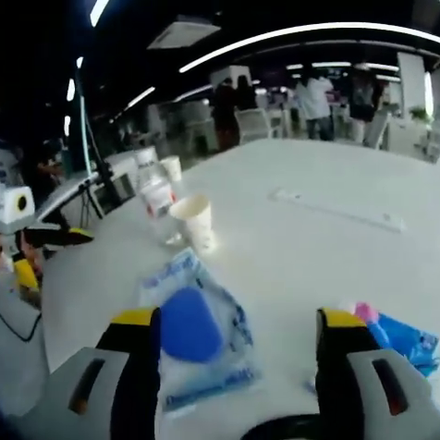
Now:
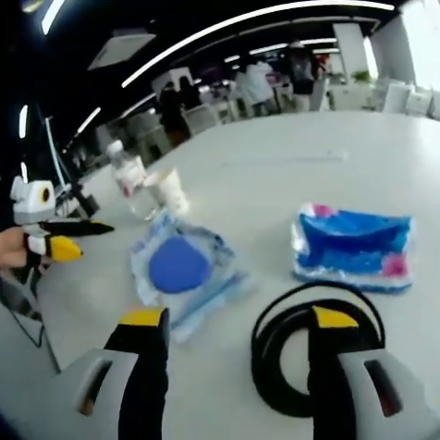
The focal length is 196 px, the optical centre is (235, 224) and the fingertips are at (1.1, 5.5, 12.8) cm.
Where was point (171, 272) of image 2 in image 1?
[180, 333]
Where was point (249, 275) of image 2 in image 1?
[261, 374]
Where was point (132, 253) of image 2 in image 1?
[142, 287]
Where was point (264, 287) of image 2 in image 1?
[274, 394]
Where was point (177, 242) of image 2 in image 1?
[195, 296]
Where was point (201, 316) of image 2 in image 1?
[198, 406]
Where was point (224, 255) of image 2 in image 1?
[241, 338]
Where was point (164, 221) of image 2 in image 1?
[185, 262]
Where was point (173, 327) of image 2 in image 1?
[167, 402]
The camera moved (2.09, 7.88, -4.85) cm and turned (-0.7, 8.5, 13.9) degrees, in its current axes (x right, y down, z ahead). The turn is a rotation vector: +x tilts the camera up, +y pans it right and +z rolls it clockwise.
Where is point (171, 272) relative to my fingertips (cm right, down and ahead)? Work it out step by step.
Same point in image 1: (180, 333)
Lens distortion: too large to triangulate
Estimated depth ~ 23.1 cm
Right of the camera ~ -8.0 cm
Down from the camera ~ 6.0 cm
From the fingertips = (right, down, depth) - fingertips = (-8.0, 6.0, 23.1) - (1.1, 5.5, 12.8) = (-9.1, 0.5, 10.3) cm
Between the fingers? no
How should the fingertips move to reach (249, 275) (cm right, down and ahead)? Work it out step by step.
Same point in image 1: (261, 374)
Lens distortion: too large to triangulate
Estimated depth ~ 18.7 cm
Right of the camera = (x - centre x) * depth / focal length = (249 - 235) * 18.7 / 196 = 1.3 cm
Down from the camera = (y - centre y) * depth / focal length = (275 - 224) * 18.7 / 196 = 4.9 cm
From the fingertips = (right, down, depth) - fingertips = (1.3, 4.9, 18.7) - (1.1, 5.5, 12.8) = (0.2, -0.6, 5.9) cm
Between the fingers? no
